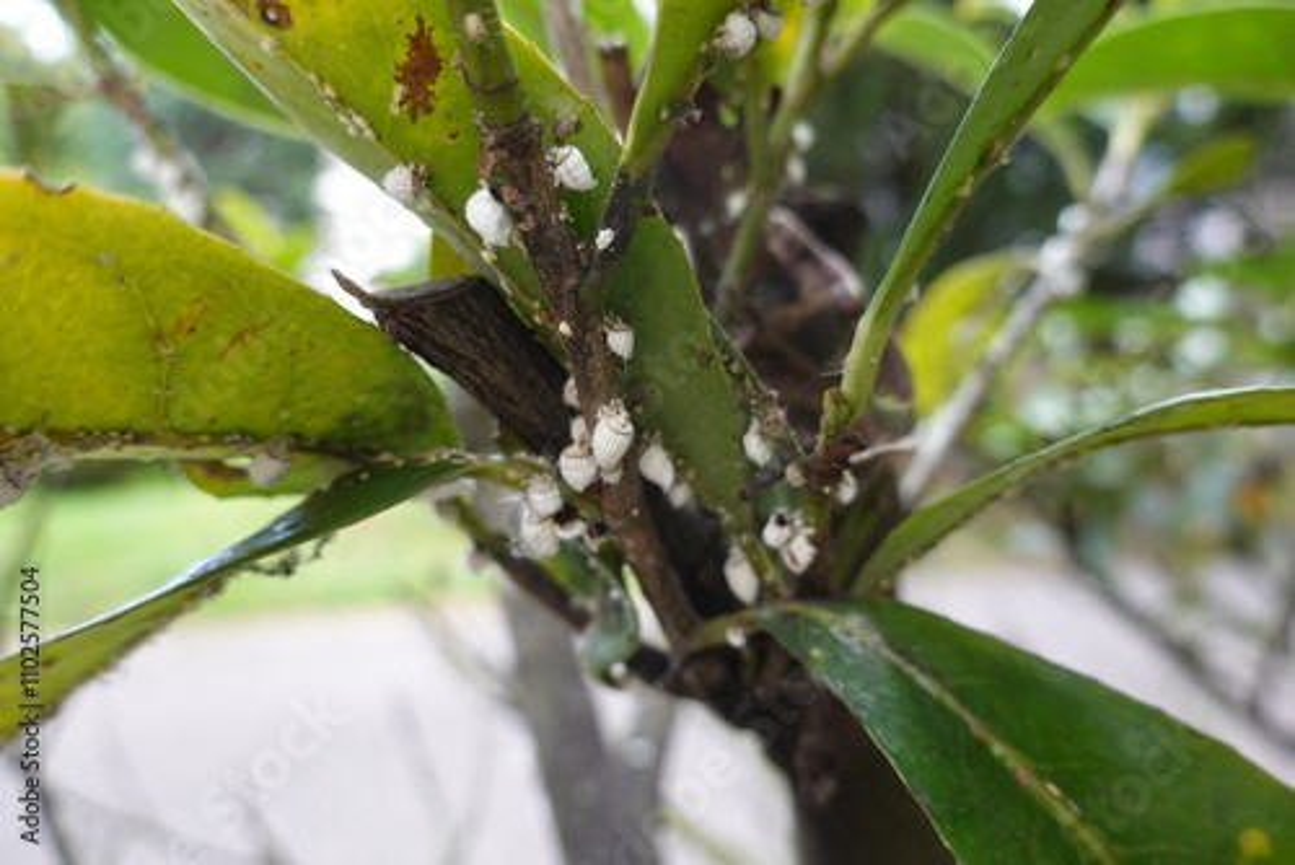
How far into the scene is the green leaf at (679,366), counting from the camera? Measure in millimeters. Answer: Roughly 123 mm from the viewpoint.
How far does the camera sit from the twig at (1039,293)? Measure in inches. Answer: 9.0 in from the camera.
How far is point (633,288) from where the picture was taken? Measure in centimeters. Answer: It's roughly 12.0 cm from the lens.
